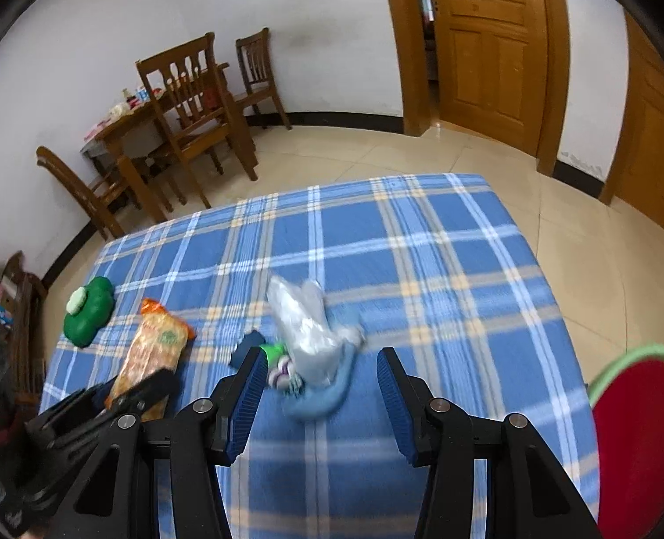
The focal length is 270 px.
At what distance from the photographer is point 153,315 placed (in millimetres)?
171

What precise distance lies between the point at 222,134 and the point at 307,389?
1.445 m

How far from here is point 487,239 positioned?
0.201 meters

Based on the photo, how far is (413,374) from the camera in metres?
0.144

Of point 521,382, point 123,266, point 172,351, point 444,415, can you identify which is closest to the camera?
point 444,415

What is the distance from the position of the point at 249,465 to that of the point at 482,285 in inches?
7.65

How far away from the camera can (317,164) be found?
1.501 meters

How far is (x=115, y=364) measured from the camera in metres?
0.184

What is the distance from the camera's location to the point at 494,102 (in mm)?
1280

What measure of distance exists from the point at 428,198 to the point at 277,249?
15.2 centimetres

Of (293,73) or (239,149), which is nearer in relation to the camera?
(239,149)

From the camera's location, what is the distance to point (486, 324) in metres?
0.154

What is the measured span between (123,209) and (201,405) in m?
2.566

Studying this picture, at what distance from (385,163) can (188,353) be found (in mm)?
1426

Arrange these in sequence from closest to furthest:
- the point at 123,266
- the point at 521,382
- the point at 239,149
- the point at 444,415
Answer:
the point at 444,415, the point at 521,382, the point at 123,266, the point at 239,149

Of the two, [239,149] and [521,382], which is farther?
[239,149]

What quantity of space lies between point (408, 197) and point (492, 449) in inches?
9.12

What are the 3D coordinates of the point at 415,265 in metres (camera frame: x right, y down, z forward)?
(0.062, -0.003, 0.196)

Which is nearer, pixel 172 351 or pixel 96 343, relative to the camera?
pixel 172 351

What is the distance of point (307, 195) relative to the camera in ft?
0.925

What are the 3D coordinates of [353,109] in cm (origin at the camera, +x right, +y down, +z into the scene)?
(15.5, -113.8, 168.6)

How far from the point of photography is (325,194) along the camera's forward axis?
27.7 centimetres

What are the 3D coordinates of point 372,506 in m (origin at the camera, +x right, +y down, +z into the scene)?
(0.022, 0.122, 0.099)
